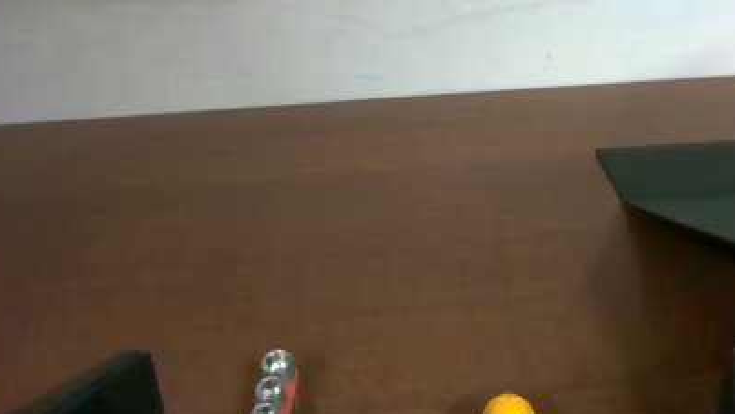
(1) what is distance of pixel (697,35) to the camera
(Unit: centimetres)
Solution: 55.3 cm.
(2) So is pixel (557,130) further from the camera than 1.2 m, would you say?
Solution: Nope.
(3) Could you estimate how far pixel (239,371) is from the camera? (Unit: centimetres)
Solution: 33.0 cm.
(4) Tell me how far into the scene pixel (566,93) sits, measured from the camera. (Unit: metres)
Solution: 0.574 m.
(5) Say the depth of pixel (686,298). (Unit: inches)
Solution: 13.0 in.
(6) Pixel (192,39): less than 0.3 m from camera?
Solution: Nope.
